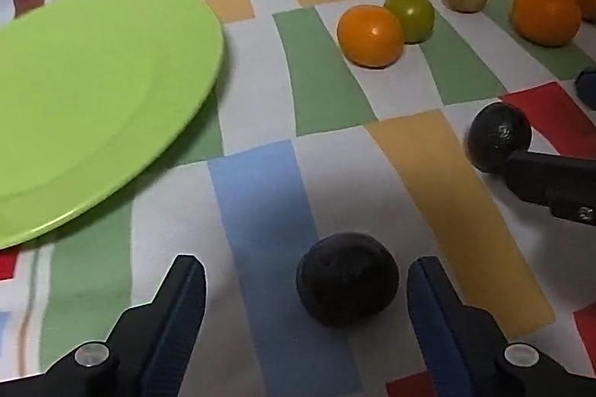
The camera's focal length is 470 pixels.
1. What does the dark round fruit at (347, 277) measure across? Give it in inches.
Maybe 1.2 in.
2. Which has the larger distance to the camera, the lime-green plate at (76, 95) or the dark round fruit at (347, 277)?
The lime-green plate sits farther back.
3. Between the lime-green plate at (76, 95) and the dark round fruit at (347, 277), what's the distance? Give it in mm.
Around 186 mm.
